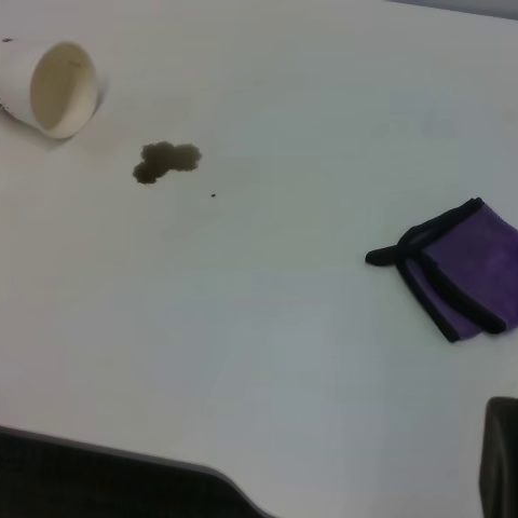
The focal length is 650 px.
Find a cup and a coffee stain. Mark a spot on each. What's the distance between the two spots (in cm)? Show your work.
Cup: at (42, 82), depth ≈ 60.5 cm
Coffee stain: at (165, 161), depth ≈ 62.0 cm
Gap in the image plane ≈ 12.8 cm
Depth gap = 62.0 − 60.5 = 1.5 cm
Distance = √(gap in the image plane² + depth gap²) = √(12.8² + 1.5²) = 12.9 cm
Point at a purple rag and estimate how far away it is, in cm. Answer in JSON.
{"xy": [482, 268], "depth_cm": 54.9}
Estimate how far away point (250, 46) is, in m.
0.71
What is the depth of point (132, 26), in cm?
72.5
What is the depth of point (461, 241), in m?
0.56
